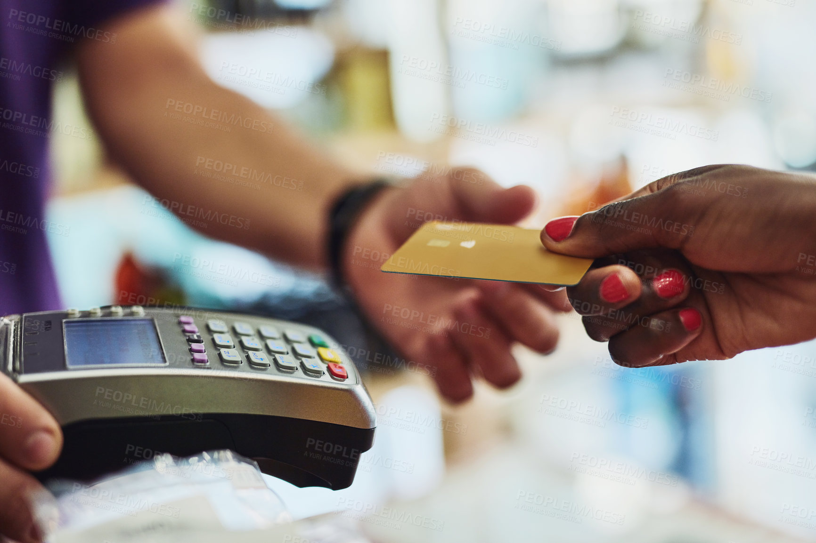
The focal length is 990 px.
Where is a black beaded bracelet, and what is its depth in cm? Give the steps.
Position in the image: (346, 222)
Edges: (331, 281), (362, 185)
Size in pixels = √((362 - 331)² + (281 - 185)²) = 101 px
Actual size ≈ 5.7 cm
Depth = focal length × actual size / size in pixels = 990 × 5.7 / 101 = 55.9 cm
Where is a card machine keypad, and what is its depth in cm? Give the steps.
Position in the image: (256, 347)
Edges: (181, 331), (343, 362)
Size in pixels = √((343 - 181)² + (362 - 331)²) = 165 px
Actual size ≈ 6.7 cm
Depth = focal length × actual size / size in pixels = 990 × 6.7 / 165 = 40.2 cm
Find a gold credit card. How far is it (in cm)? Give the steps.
Position in the image: (484, 254)
Edges: (399, 248), (591, 262)
Size in pixels = √((591 - 399)² + (262 - 248)²) = 193 px
Actual size ≈ 7.7 cm
Depth = focal length × actual size / size in pixels = 990 × 7.7 / 193 = 39.5 cm
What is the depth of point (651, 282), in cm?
41.3
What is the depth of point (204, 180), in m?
0.614
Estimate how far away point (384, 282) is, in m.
0.561
